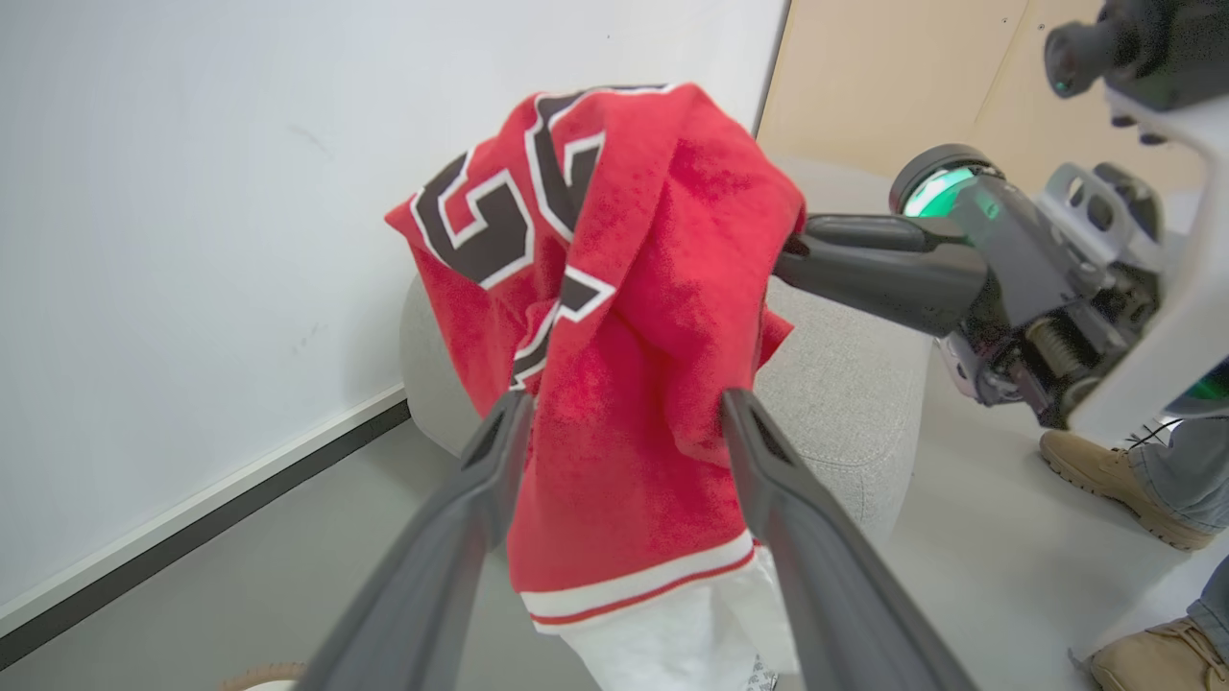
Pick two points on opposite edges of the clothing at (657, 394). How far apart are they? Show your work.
Actual size ≈ 14.6 cm
Edges: (555, 95), (720, 576)
Size in the image = √((720 − 555)² + (576 − 95)²) = 509 px
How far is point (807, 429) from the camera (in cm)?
37.6
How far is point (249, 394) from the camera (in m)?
0.542
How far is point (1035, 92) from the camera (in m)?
1.080
